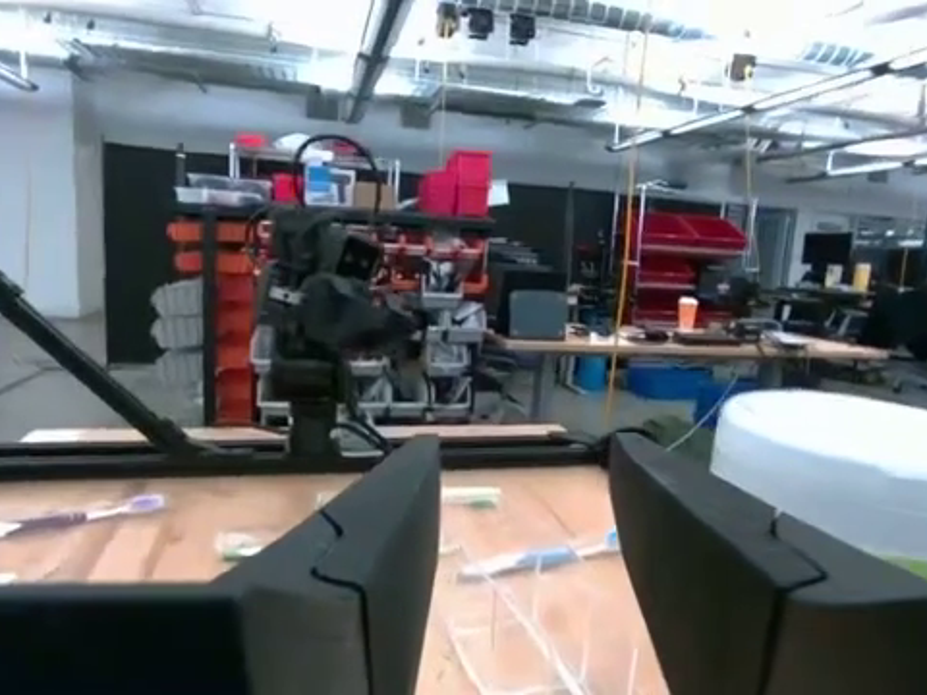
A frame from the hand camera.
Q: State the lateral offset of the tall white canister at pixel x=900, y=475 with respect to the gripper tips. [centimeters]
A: 13.0 cm right, roughly.
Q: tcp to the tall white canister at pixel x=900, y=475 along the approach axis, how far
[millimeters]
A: About 77 mm along the axis.
